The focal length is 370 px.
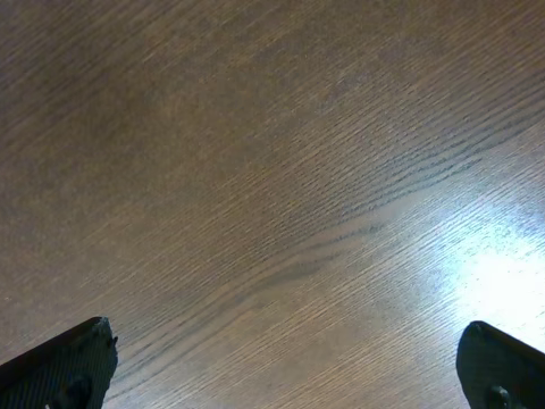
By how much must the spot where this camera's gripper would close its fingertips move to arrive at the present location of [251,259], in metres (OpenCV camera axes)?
(-0.017, 0.002, 0.152)

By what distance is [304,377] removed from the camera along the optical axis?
0.866 ft

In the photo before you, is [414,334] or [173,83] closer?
[173,83]

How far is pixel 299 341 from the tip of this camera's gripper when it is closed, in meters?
0.176

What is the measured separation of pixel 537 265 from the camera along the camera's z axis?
0.814ft

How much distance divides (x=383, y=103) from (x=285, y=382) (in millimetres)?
203

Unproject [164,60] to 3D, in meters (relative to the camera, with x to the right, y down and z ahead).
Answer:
(-0.065, -0.087, 0.224)

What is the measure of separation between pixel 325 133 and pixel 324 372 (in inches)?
6.62

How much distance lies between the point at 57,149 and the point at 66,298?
0.100 metres

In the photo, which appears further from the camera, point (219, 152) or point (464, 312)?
point (464, 312)

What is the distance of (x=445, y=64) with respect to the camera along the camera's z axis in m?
0.223

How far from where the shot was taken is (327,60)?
223 mm

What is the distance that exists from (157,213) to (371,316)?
162mm

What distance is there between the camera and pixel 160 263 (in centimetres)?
24.8

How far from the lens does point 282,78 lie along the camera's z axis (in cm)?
22.5

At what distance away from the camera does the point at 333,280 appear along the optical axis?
0.250 meters

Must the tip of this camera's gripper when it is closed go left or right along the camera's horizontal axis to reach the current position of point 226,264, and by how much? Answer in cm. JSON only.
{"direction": "left", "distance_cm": 3.4}

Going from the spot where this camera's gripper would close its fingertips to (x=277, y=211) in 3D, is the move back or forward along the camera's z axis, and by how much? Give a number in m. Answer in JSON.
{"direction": "forward", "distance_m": 0.146}

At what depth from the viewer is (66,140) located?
233 mm

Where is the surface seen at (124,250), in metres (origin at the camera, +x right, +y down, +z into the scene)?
(-0.097, 0.030, 0.246)

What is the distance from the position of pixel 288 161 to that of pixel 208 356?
5.79 inches

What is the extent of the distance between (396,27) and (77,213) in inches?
9.11

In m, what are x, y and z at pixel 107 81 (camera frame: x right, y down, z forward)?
(-0.100, -0.075, 0.226)

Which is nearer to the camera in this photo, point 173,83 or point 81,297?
point 173,83

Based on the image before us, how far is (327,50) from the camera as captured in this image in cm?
22.2
